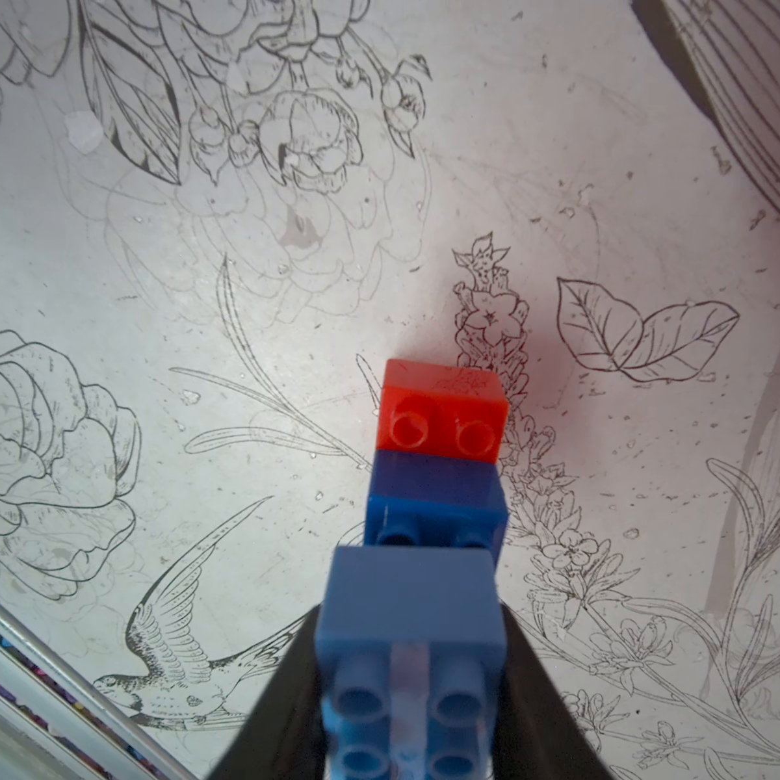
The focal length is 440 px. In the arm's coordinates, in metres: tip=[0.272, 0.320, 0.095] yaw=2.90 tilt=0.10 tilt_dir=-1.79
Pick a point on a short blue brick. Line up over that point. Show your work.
Short blue brick: pixel (409, 608)
Going straight down, the gripper lands at: (411, 633)
Error right in the picture ~ 0.000 m
Error up in the picture ~ 0.021 m
Picture right, in the arm's axes = (cos(yaw), sin(yaw)) = (cos(2.90), sin(2.90)) = (-0.971, 0.239)
Picture up, in the arm's axes = (-sin(yaw), cos(yaw)) = (-0.239, -0.971)
Move = error right * picture right + error up * picture up = 0.000 * (-0.971, 0.239) + 0.021 * (-0.239, -0.971) = (-0.005, -0.020) m
Goal = tip + move = (0.272, 0.320) + (-0.005, -0.020) = (0.267, 0.300) m
Distance to move = sqrt((-0.005)**2 + (-0.020)**2) = 0.021 m
Lined up before the move (within 0.02 m)? 0.021 >= 0.02, so no
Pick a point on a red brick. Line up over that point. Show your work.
Red brick: pixel (443, 410)
Going straight down, the gripper lands at: (411, 633)
Error right in the picture ~ 0.007 m
Error up in the picture ~ 0.037 m
Picture right, in the arm's axes = (cos(yaw), sin(yaw)) = (cos(2.90), sin(2.90)) = (-0.971, 0.239)
Picture up, in the arm's axes = (-sin(yaw), cos(yaw)) = (-0.239, -0.971)
Move = error right * picture right + error up * picture up = 0.007 * (-0.971, 0.239) + 0.037 * (-0.239, -0.971) = (-0.016, -0.034) m
Goal = tip + move = (0.272, 0.320) + (-0.016, -0.034) = (0.256, 0.286) m
Distance to move = sqrt((-0.016)**2 + (-0.034)**2) = 0.038 m
Lined up before the move (within 0.02 m)? 0.038 >= 0.02, so no
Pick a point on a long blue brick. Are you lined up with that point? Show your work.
Long blue brick: pixel (437, 504)
Going straight down, the gripper lands at: (411, 633)
Error right in the picture ~ 0.006 m
Error up in the picture ~ 0.023 m
Picture right, in the arm's axes = (cos(yaw), sin(yaw)) = (cos(2.90), sin(2.90)) = (-0.971, 0.239)
Picture up, in the arm's axes = (-sin(yaw), cos(yaw)) = (-0.239, -0.971)
Move = error right * picture right + error up * picture up = 0.006 * (-0.971, 0.239) + 0.023 * (-0.239, -0.971) = (-0.011, -0.021) m
Goal = tip + move = (0.272, 0.320) + (-0.011, -0.021) = (0.261, 0.299) m
Distance to move = sqrt((-0.011)**2 + (-0.021)**2) = 0.024 m
Lined up (within 0.02 m)? 0.024 >= 0.02, so no
